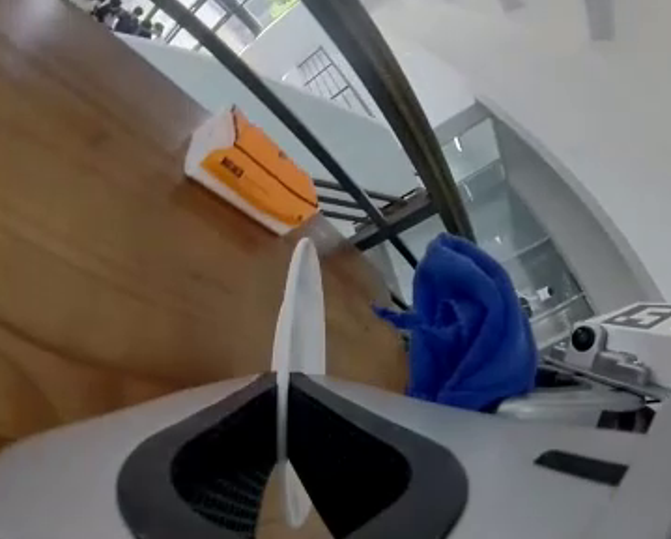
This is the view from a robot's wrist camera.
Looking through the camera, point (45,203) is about 4.8 inches away.
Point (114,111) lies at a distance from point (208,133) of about 4.0 inches.
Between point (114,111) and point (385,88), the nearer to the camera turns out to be point (114,111).
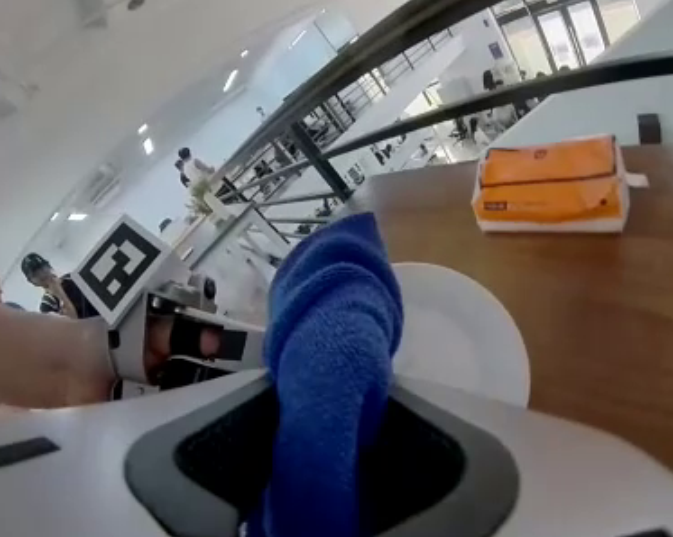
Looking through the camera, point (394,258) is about 15.8 inches away.
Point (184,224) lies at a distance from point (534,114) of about 161.3 inches.
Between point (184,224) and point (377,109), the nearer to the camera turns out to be point (184,224).
